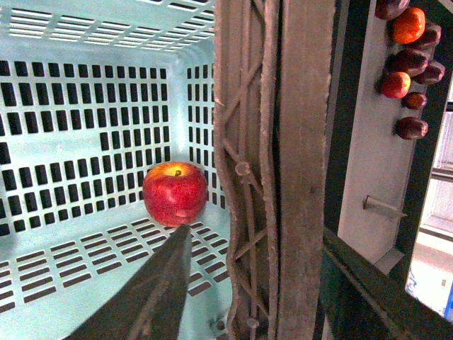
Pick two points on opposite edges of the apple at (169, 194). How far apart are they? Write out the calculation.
Real span ≈ 7.7 cm
Opposite edges: (143, 194), (207, 194)
Apparent span = 207 − 143 = 64 px
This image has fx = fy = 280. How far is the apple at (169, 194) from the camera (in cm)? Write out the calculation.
Depth = focal length × real span / apparent span = 280 × 7.7 / 64 = 33.7 cm
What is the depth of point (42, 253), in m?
0.296
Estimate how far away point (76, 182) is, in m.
0.317
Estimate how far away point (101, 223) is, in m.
0.344
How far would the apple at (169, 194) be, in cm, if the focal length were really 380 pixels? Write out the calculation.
Depth = focal length × real span / apparent span = 380 × 7.7 / 64 = 45.7 cm
